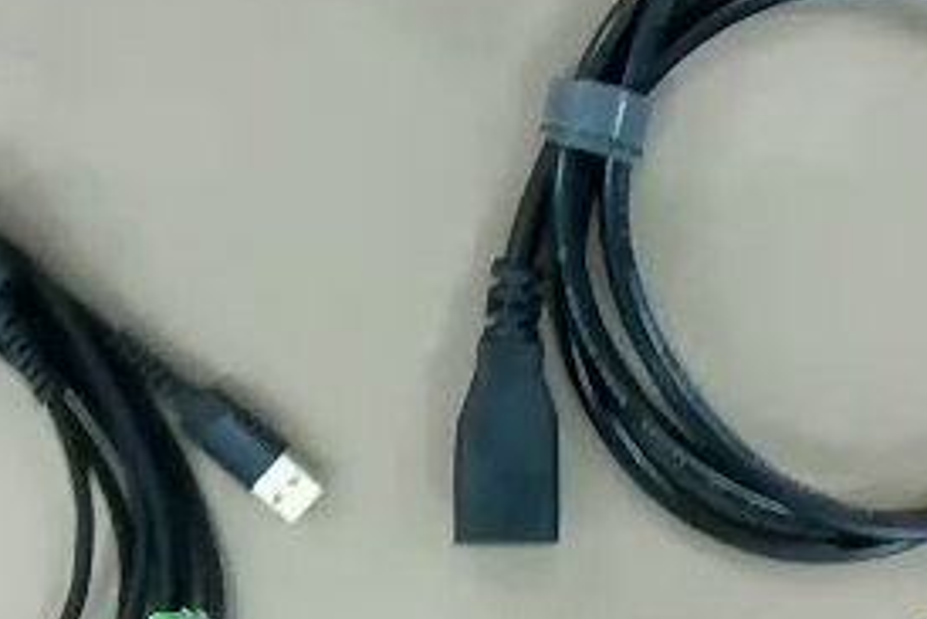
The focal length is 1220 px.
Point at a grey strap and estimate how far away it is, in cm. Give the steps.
Location: (586, 116)
Edge pixels: (547, 107), (643, 129)
Apparent size = √((643 - 547)² + (129 - 107)²) = 98 px
Actual size ≈ 2.0 cm
Distance = focal length × actual size / apparent size = 1220 × 2.0 / 98 = 24.9 cm
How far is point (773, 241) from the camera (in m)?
0.27
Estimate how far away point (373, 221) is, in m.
0.27
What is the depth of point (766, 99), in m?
0.27
